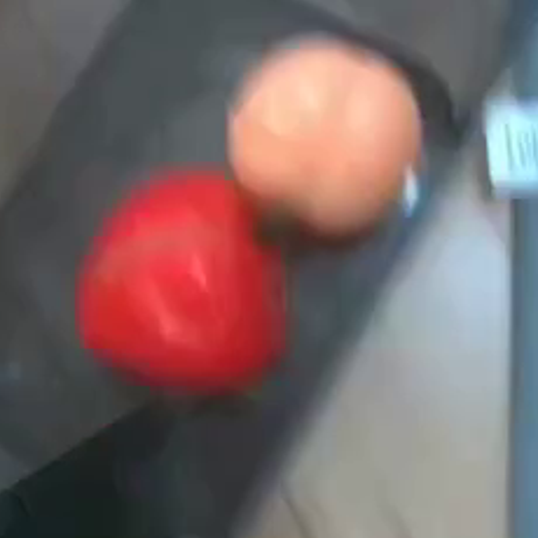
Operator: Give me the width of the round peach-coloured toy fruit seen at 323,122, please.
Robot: Roughly 0.052 meters.
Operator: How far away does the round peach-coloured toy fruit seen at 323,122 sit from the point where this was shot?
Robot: Roughly 0.197 meters.
